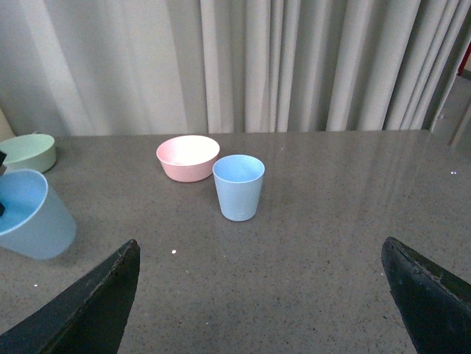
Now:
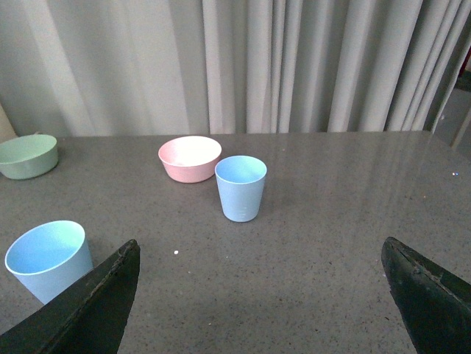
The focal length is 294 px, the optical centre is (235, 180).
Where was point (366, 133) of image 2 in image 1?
[365, 131]
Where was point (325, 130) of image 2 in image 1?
[324, 129]
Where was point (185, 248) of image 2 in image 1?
[183, 248]
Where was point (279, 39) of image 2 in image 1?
[277, 38]
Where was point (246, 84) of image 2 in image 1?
[244, 83]
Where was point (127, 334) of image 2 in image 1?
[124, 334]
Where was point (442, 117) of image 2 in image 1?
[441, 116]
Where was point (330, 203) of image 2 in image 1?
[329, 202]
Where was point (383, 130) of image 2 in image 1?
[382, 129]
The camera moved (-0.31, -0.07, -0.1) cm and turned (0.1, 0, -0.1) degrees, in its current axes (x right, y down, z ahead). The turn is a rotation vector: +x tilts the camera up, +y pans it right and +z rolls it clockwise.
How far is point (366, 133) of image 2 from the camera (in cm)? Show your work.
In image 1: (365, 131)
Lens distortion: small
With the camera's turn undone = (365, 131) rotated by (-0.1, 0, 0.1) degrees = (365, 132)
Disparity in x = 365 − 366 = -1 px, too small to triangulate
Estimated depth ≈ 73.0 cm
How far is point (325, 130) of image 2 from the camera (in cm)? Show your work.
In image 1: (324, 129)
Lens distortion: small
With the camera's turn undone = (324, 129) rotated by (-0.1, 0, 0.1) degrees = (324, 130)
Disparity in x = 324 − 325 = -1 px, too small to triangulate
Estimated depth ≈ 76.9 cm
